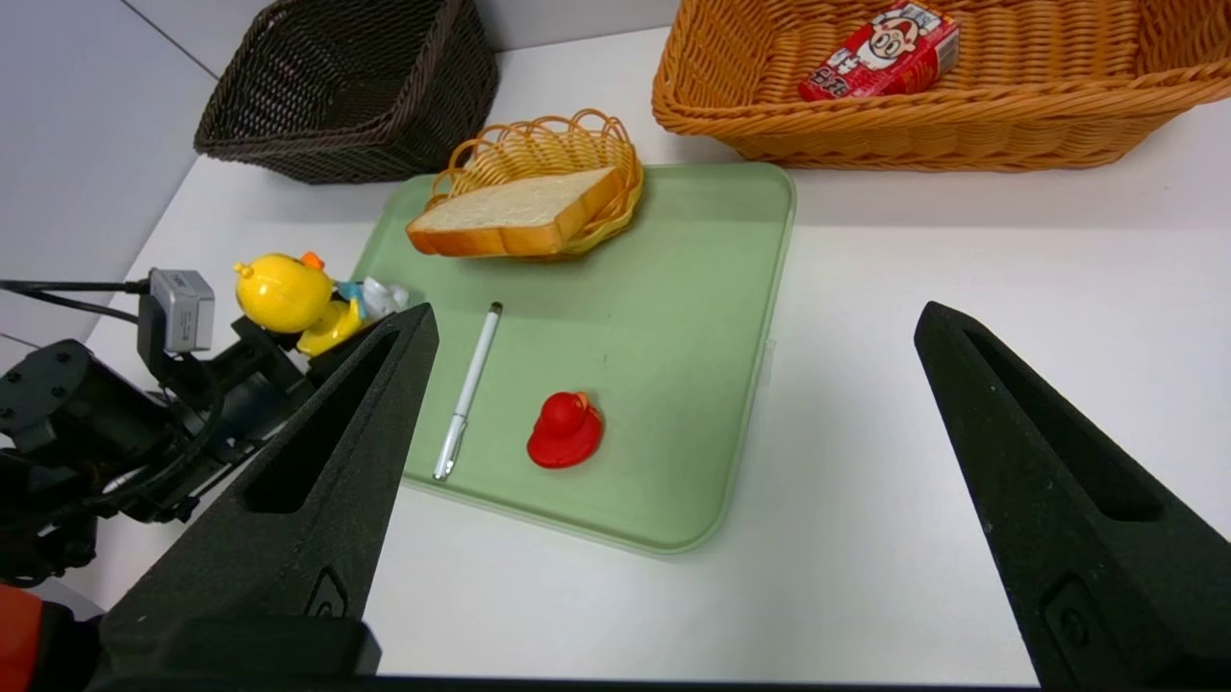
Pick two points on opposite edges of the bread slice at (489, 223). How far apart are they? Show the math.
Actual span ≈ 13.3 cm
Edge pixels: (408, 235), (602, 207)
Span in the image = √((602 - 408)² + (235 - 207)²) = 196 px
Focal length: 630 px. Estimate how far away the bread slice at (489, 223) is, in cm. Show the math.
Depth = focal length × actual span / span in the image = 630 × 13.3 / 196 = 42.8 cm
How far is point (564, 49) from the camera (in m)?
0.59
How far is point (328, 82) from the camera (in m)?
0.70
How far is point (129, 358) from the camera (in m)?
0.68
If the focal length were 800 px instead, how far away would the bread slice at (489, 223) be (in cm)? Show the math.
Depth = focal length × actual span / span in the image = 800 × 13.3 / 196 = 54.3 cm
